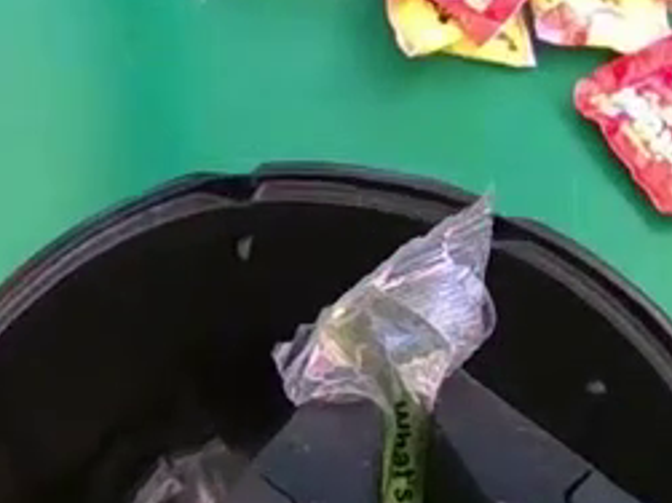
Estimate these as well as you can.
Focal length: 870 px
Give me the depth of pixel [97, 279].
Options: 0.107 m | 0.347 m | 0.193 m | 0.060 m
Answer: 0.193 m
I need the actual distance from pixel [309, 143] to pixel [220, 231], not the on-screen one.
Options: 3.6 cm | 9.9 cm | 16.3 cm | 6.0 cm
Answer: 16.3 cm
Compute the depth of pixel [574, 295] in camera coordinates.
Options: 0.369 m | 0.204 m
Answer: 0.204 m
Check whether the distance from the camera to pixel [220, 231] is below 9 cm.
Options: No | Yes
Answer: No
